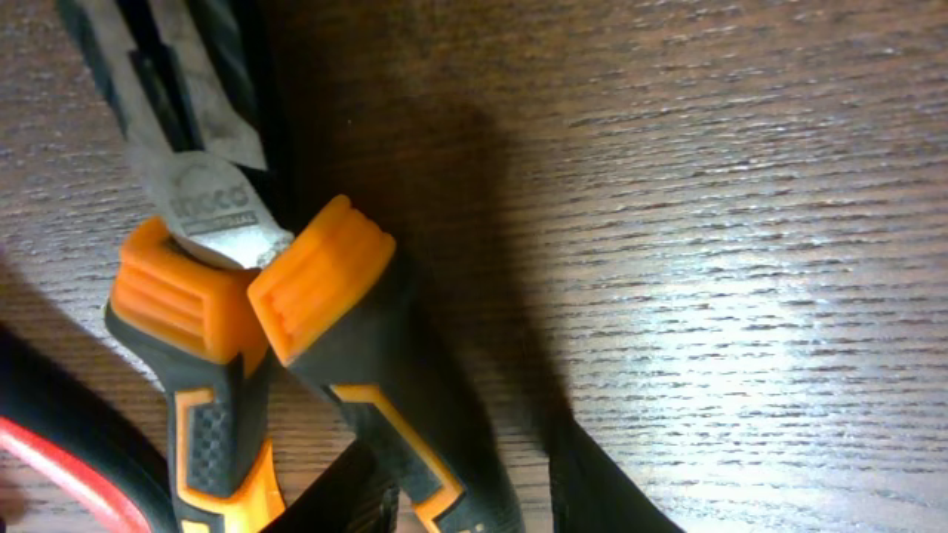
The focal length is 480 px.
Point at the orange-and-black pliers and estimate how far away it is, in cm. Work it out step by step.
Position in the image: (239, 290)
Edge pixels: (108, 329), (385, 232)
Apparent size = √((385 − 108)² + (329 − 232)²) = 293 px
Real size ≈ 4.4 cm
Distance = focal length × real size / apparent size = 480 × 4.4 / 293 = 7.2 cm
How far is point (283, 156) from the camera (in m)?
0.066
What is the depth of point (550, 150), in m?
0.070
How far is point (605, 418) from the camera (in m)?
0.094
